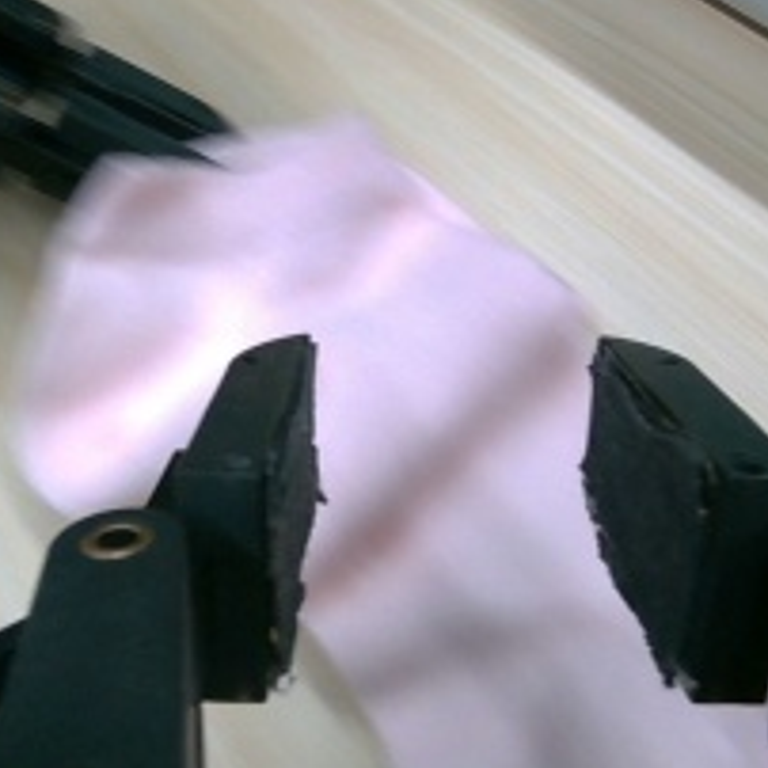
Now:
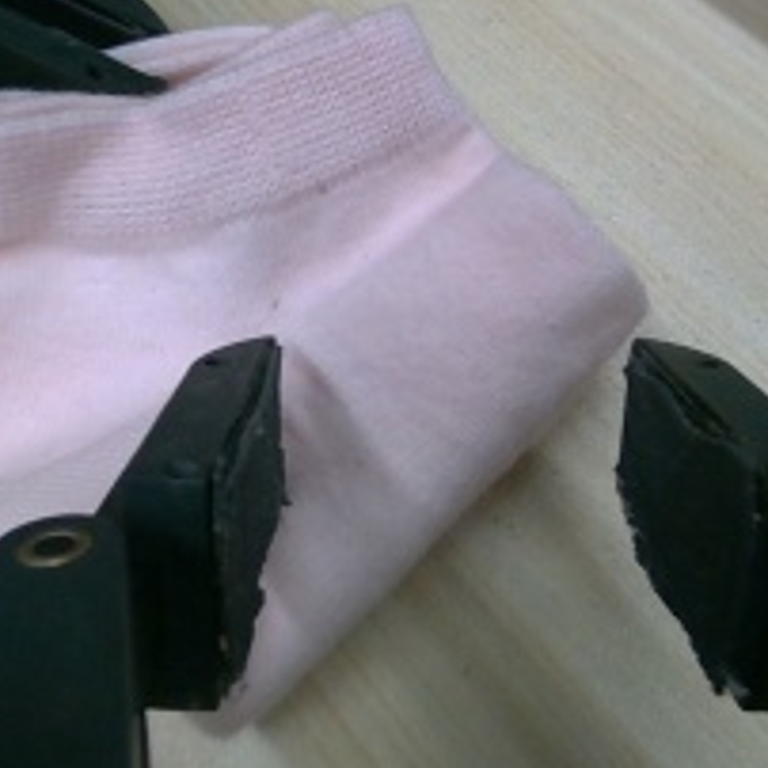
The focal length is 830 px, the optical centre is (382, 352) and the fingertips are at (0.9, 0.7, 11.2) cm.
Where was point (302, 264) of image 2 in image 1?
[331, 285]
